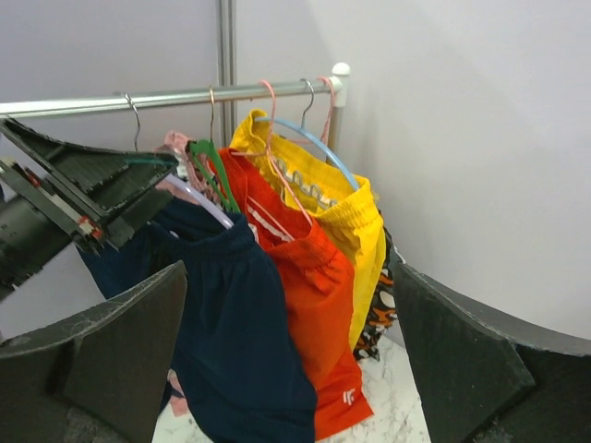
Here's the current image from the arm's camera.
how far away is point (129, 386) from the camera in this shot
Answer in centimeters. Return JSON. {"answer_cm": 9.7}
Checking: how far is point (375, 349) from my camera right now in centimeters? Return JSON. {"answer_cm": 78.1}
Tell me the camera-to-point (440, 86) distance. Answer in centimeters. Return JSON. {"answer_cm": 55.5}
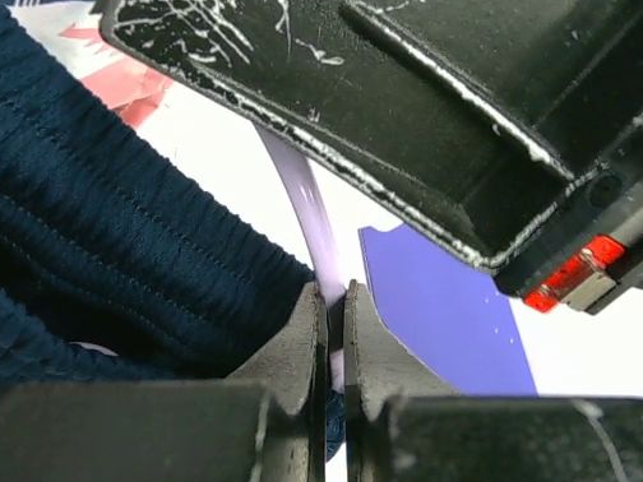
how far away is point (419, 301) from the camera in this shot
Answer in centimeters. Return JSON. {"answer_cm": 74.6}
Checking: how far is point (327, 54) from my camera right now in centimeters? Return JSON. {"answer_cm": 7.3}
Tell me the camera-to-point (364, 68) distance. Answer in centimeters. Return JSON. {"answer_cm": 7.5}
